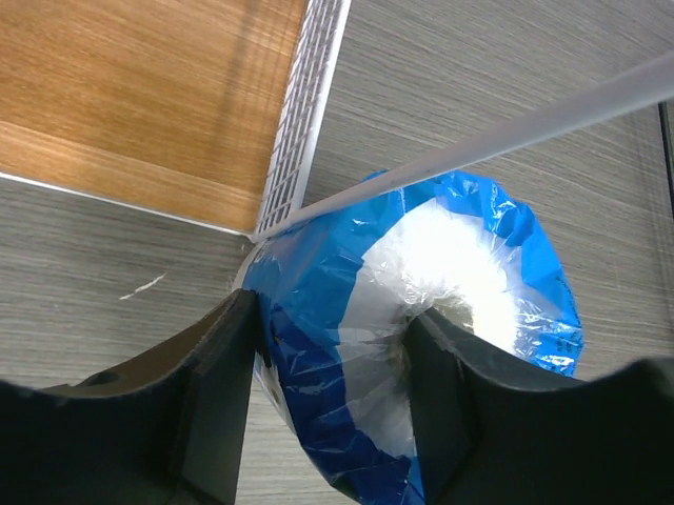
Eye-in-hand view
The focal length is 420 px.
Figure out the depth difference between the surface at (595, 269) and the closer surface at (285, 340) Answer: around 0.203 meters
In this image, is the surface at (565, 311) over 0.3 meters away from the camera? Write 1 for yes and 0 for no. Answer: 0
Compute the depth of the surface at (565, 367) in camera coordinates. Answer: around 0.136 meters
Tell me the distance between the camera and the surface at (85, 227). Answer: around 0.188 meters
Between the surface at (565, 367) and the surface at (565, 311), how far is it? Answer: around 0.018 meters
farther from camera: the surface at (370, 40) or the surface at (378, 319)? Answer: the surface at (370, 40)
